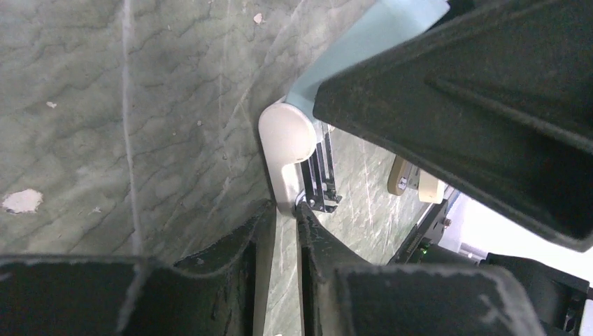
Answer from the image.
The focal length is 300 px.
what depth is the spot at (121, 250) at 102 millimeters or so.
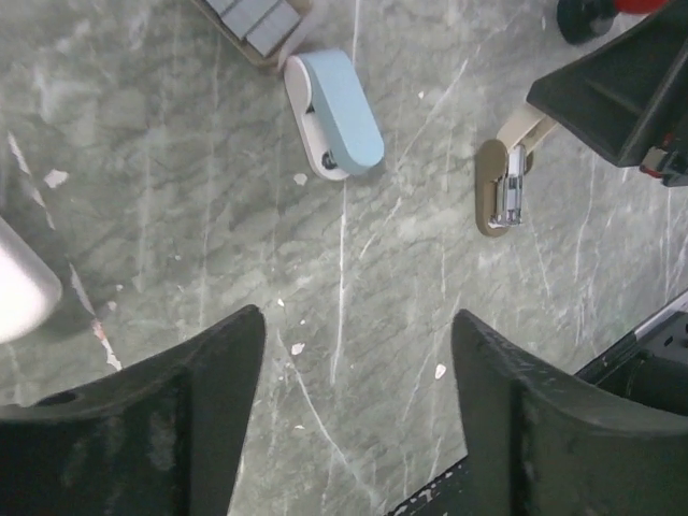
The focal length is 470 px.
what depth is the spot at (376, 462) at 296 millimeters or so.
